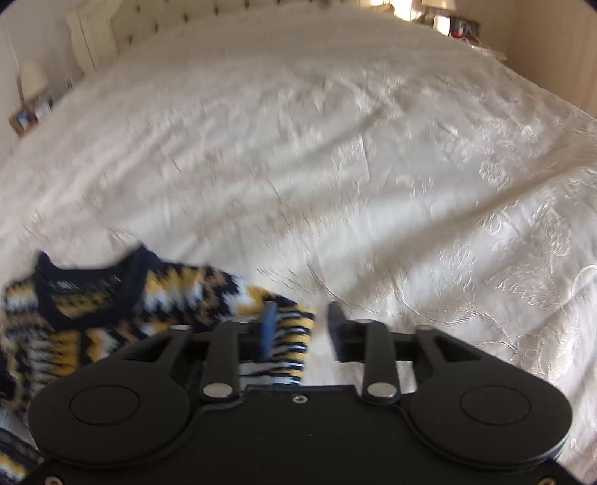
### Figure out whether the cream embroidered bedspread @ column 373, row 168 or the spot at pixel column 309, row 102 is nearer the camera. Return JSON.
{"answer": "cream embroidered bedspread @ column 373, row 168"}

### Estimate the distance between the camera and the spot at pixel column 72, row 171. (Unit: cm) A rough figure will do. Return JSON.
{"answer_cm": 38}

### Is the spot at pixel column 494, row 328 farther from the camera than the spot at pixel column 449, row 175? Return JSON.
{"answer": false}

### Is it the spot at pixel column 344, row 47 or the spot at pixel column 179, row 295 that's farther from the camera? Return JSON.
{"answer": "spot at pixel column 344, row 47"}

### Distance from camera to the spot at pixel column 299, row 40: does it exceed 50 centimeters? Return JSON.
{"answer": true}

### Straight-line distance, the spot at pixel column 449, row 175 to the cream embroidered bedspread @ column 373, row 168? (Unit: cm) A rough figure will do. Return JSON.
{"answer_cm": 9}

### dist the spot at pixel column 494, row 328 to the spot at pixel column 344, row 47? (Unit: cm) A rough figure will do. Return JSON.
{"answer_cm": 74}

